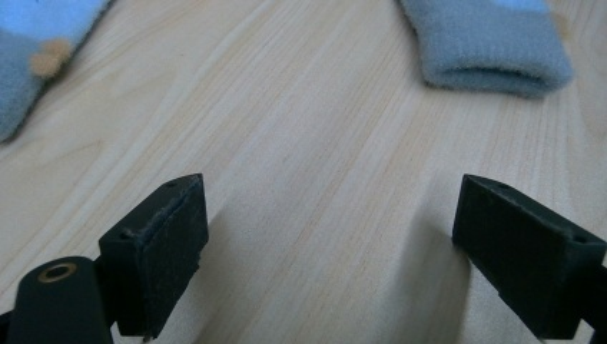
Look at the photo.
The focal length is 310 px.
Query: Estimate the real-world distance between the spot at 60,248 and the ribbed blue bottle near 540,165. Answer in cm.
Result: I can't spot any ribbed blue bottle.
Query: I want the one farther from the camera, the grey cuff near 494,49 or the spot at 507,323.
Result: The grey cuff near 494,49.
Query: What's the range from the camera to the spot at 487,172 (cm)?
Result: 11 centimetres.
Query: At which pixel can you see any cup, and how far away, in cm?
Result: I don't see the cup anywhere in the frame.
